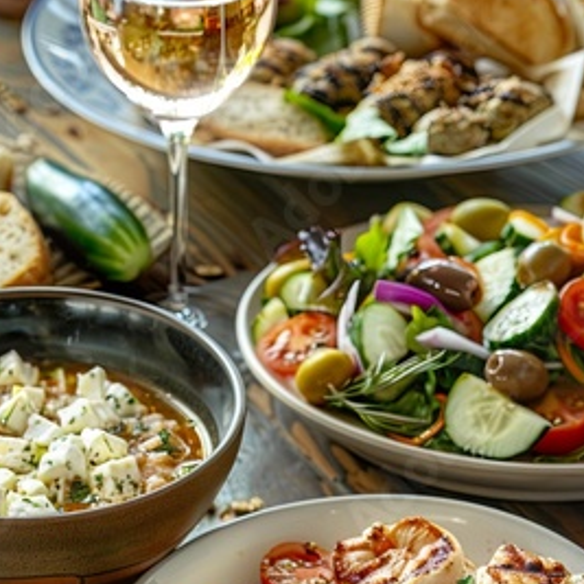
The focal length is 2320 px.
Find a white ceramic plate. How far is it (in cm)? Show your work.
Position in the image: (123, 119)
Edges: (22, 49), (569, 149)
Span in pixels = sqrt((569 - 22)**2 + (149 - 49)**2) = 556 px
True span ~ 28.6 cm
Depth = focal length * true span / span in pixels = 2320 * 28.6 / 556 = 119.3 cm
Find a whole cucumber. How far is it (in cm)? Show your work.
Position in the image: (88, 222)
Edges: (29, 167), (145, 270)
Span in pixels = sqrt((145 - 29)**2 + (270 - 167)**2) = 155 px
True span ~ 6.9 cm
Depth = focal length * true span / span in pixels = 2320 * 6.9 / 155 = 103.3 cm
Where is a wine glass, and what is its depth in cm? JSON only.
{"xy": [176, 1], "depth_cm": 95.0}
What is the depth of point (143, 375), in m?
0.92
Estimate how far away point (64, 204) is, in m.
1.05
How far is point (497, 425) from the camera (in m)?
0.92
